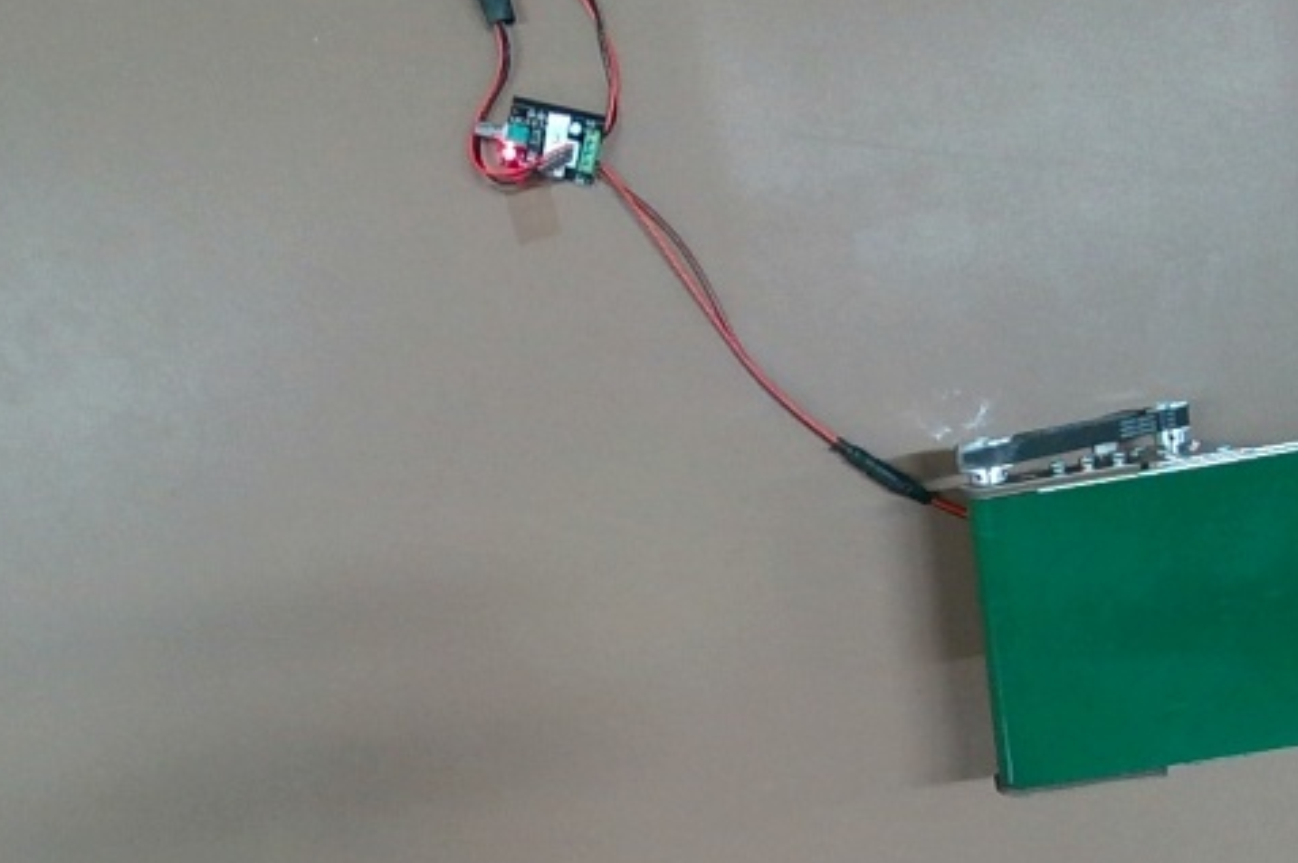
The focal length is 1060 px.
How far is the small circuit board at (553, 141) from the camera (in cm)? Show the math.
Actual size: about 4.8 cm
Edge pixels: (506, 130), (599, 152)
Size in pixels = sqrt((599 - 506)^2 + (152 - 130)^2) = 96 px
Distance from the camera = focal length * actual size / size in pixels = 1060 * 4.8 / 96 = 53.0 cm
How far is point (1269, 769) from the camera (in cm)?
59.0
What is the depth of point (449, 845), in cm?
61.5
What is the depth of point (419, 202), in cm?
55.0
